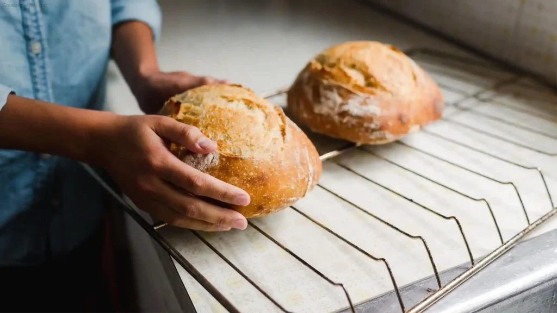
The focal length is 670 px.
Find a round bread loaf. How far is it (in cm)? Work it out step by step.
Pixel: (248, 146)
Edges: (181, 93), (307, 192)
Size in pixels = √((307 − 181)² + (192 − 93)²) = 160 px
True size ≈ 16.0 cm
Distance from the camera = focal length × true size / size in pixels = 670 × 16.0 / 160 = 67.0 cm
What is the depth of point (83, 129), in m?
0.665
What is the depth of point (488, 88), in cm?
95.6
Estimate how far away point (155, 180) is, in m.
0.632
